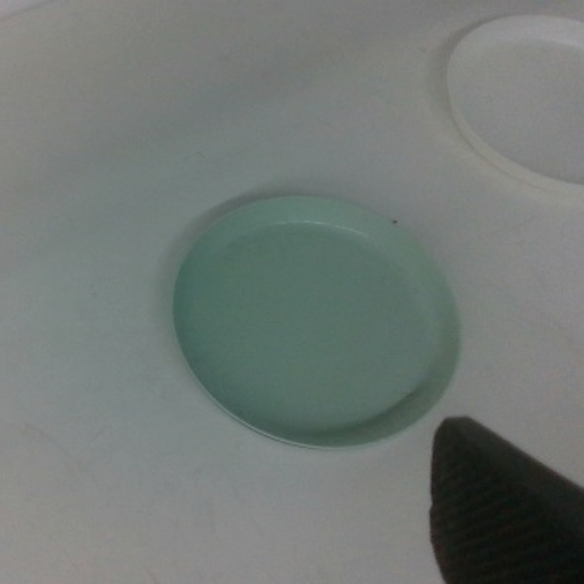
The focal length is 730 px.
the green bowl width across (millimetres) = 186
depth of the green bowl (millimetres) = 493
